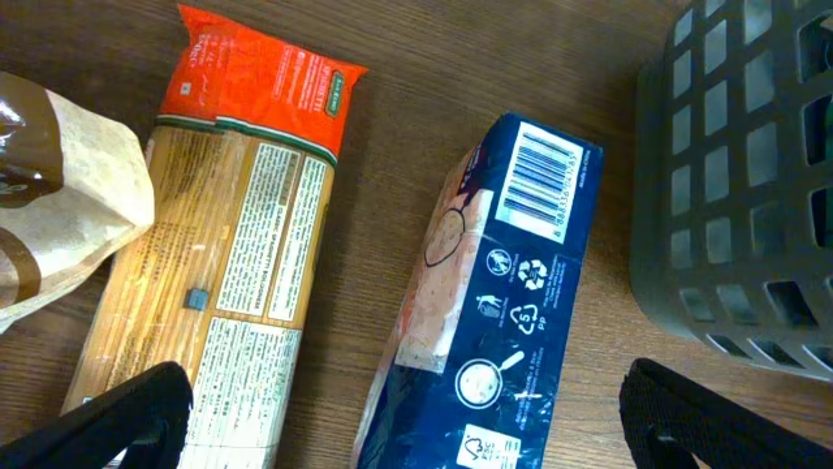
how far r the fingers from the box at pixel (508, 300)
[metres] approx 0.074 metres
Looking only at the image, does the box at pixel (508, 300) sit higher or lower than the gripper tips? higher
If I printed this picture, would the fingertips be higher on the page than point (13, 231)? no
